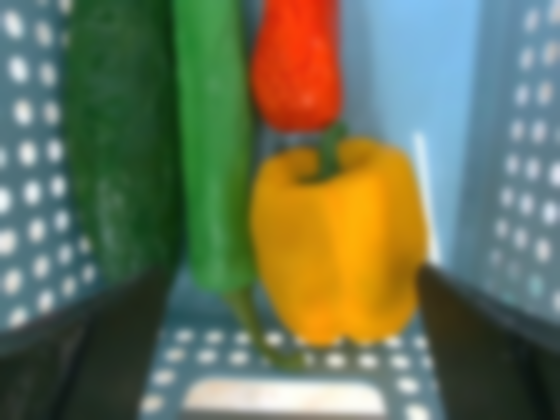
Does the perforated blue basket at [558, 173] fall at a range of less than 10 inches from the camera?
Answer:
yes
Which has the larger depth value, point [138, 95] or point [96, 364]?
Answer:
point [138, 95]
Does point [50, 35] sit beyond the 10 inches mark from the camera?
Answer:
no
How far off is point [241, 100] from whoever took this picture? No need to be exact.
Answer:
7 inches
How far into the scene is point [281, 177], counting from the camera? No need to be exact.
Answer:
6 inches
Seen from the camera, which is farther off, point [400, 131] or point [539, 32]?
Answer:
point [400, 131]
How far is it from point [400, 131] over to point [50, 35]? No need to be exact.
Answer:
6 inches
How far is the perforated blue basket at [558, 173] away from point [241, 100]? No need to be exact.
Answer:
5 inches
